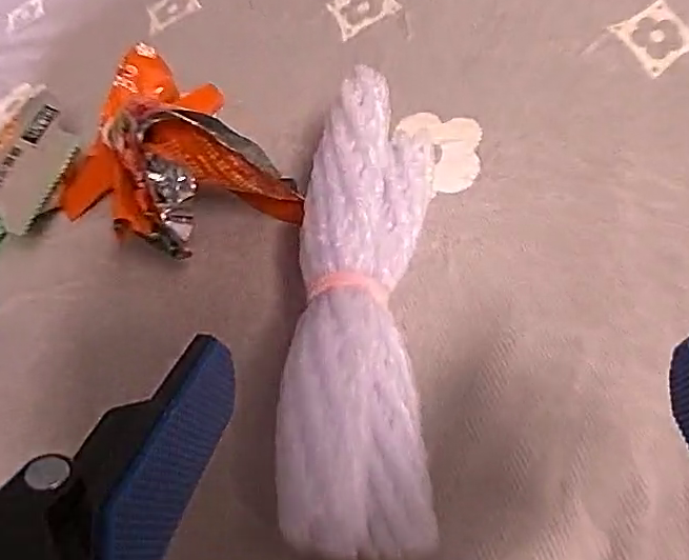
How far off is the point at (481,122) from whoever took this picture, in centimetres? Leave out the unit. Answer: 25.0
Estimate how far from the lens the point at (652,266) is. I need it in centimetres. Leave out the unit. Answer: 19.8
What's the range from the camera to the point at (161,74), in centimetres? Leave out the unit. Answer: 27.7
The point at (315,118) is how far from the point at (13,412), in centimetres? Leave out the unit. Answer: 18.3
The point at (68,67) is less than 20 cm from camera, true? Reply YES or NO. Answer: NO
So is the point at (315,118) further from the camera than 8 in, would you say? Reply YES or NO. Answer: YES
